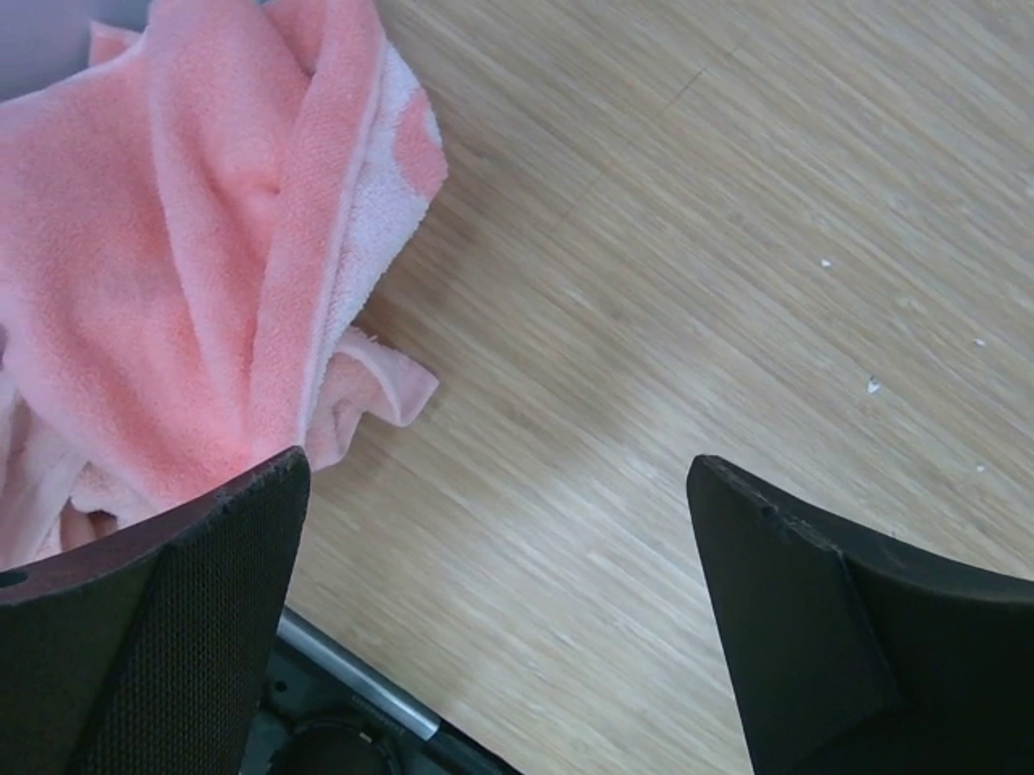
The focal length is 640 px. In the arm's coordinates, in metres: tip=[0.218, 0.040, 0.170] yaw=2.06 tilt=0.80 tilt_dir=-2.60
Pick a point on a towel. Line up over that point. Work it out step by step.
Towel: pixel (214, 192)
Where the gripper would land: (525, 401)
Error right in the picture ≈ -0.121 m
Error up in the picture ≈ 0.088 m
Picture right, in the arm's axes = (cos(yaw), sin(yaw)) = (cos(2.06), sin(2.06)) = (-0.470, 0.883)
Picture up, in the arm's axes = (-sin(yaw), cos(yaw)) = (-0.883, -0.470)
Move = error right · picture right + error up · picture up = -0.121 · (-0.470, 0.883) + 0.088 · (-0.883, -0.470) = (-0.021, -0.148) m
New position = tip + move = (0.218, 0.040) + (-0.021, -0.148) = (0.197, -0.108) m
Length of the move = √((-0.021)² + (-0.148)²) = 0.149 m
Lined up before moving (within 0.02 m)? 0.149 ≥ 0.02, so no
